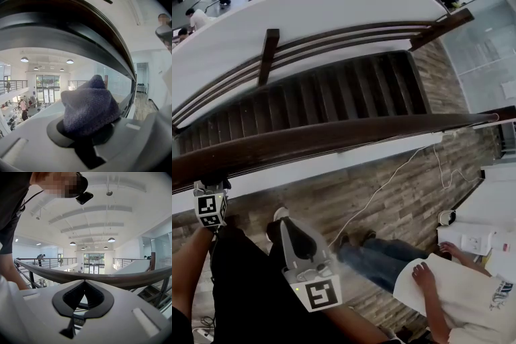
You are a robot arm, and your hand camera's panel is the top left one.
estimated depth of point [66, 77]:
5659 mm
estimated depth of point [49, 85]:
4679 mm
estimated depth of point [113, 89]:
3274 mm
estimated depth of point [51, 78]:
4680 mm
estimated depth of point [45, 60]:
3243 mm
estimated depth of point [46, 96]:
4501 mm
